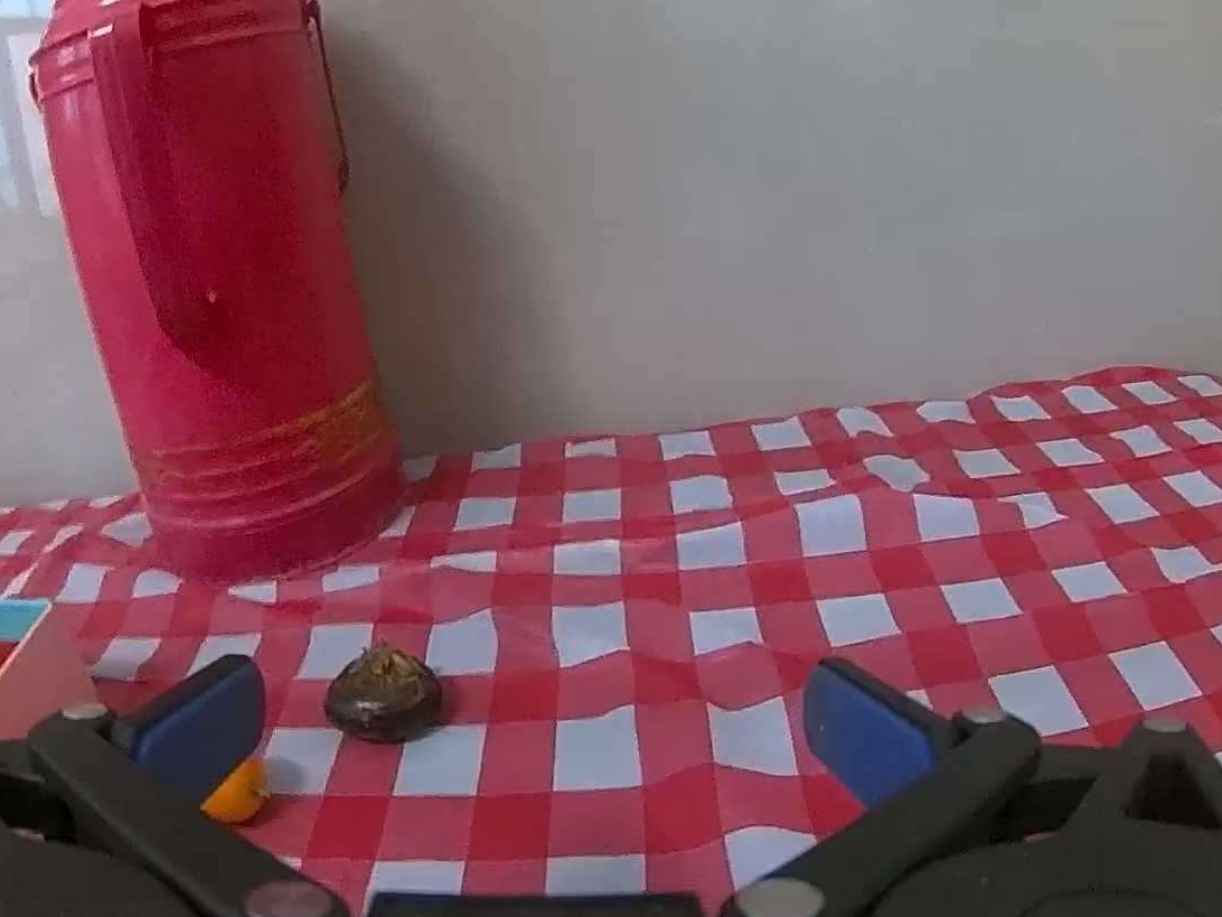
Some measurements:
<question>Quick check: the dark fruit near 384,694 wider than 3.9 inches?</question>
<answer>No.</answer>
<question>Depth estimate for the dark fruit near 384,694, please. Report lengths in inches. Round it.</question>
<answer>11 inches.</answer>
